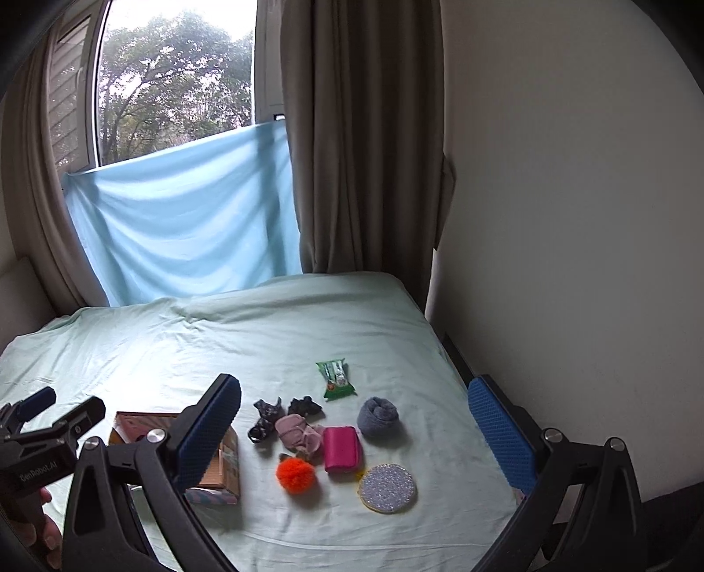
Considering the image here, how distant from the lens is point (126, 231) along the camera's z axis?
33.96 inches

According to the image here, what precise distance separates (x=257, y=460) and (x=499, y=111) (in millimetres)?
986

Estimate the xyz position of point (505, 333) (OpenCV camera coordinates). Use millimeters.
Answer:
(419, 93, 646)

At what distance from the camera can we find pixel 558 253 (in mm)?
434

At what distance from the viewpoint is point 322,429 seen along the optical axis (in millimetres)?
507

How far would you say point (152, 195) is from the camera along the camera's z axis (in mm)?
829

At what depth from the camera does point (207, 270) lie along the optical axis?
106.6cm

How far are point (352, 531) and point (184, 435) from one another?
1.493 ft

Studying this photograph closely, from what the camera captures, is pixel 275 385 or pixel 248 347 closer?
pixel 275 385

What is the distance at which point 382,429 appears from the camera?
1.557 feet

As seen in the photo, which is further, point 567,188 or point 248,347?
point 248,347

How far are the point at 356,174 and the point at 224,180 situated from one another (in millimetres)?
514

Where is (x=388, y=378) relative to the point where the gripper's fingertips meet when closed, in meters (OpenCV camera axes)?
(0.087, 0.154, 0.498)

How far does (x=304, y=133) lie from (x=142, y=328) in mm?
857

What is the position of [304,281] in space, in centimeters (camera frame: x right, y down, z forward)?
(-15.9, -6.2, 90.1)

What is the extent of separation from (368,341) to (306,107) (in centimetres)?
70.6

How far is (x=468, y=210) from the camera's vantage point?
2.447ft

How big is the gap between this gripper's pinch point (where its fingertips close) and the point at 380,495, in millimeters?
414

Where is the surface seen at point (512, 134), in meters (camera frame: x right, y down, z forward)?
(0.388, -0.398, 0.472)

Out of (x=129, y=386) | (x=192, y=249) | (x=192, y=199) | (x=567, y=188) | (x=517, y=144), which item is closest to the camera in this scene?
(x=567, y=188)

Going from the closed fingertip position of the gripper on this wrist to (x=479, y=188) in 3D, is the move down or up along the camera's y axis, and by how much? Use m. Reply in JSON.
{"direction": "up", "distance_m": 0.357}

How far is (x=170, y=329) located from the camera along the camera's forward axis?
0.751 m

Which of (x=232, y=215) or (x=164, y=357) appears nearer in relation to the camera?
(x=164, y=357)

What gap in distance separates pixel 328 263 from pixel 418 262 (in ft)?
1.167

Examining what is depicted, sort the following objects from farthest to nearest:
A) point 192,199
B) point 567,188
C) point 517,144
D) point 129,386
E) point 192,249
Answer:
point 192,249
point 192,199
point 129,386
point 517,144
point 567,188

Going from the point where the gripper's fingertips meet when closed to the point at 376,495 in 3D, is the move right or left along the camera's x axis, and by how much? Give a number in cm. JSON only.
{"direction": "right", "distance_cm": 4.3}

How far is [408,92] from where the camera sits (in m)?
0.650
